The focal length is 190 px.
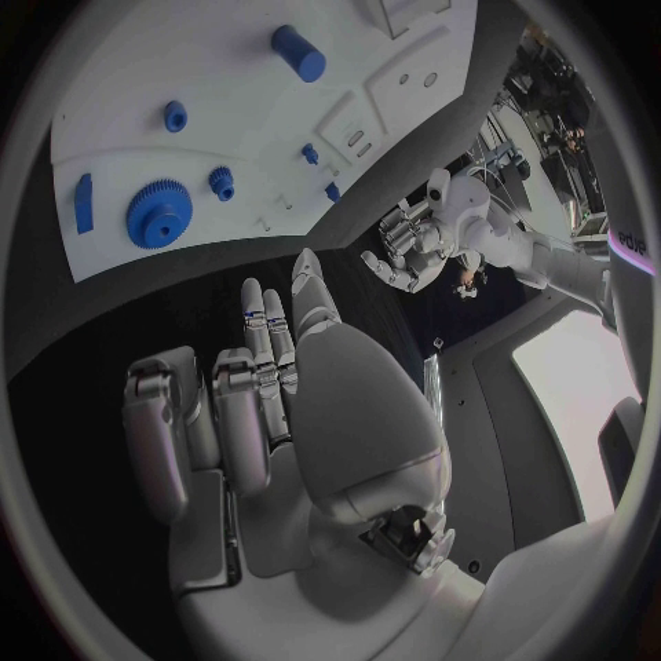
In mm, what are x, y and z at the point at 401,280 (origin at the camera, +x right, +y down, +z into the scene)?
(117, -64, 268)

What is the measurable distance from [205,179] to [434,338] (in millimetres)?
3505

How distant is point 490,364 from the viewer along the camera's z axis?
6.082ft

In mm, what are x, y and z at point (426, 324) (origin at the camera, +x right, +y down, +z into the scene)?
(1752, -103, 2948)

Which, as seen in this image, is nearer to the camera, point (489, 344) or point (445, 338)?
point (489, 344)

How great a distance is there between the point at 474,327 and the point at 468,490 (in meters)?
2.421

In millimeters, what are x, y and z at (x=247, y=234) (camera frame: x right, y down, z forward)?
(-117, -115, 246)

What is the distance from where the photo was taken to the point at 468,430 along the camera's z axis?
1.418 meters

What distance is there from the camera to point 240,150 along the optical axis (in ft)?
0.387

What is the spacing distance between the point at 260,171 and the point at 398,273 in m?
0.217

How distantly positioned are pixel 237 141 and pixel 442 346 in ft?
11.728

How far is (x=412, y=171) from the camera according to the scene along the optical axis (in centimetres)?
40.4

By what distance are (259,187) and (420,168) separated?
47.9 cm

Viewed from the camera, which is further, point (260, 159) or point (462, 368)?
point (462, 368)

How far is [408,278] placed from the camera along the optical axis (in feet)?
0.876

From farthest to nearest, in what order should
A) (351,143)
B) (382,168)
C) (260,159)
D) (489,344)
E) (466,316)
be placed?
1. (466,316)
2. (489,344)
3. (382,168)
4. (351,143)
5. (260,159)

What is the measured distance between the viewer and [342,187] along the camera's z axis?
30.0cm

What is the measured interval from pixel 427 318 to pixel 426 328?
0.483 ft

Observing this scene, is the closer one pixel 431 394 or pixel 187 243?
pixel 187 243

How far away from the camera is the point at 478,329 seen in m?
2.565

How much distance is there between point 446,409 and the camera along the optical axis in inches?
73.41

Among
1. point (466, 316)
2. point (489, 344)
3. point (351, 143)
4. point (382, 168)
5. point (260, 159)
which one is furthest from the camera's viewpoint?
point (466, 316)

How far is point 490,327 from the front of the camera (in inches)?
95.93
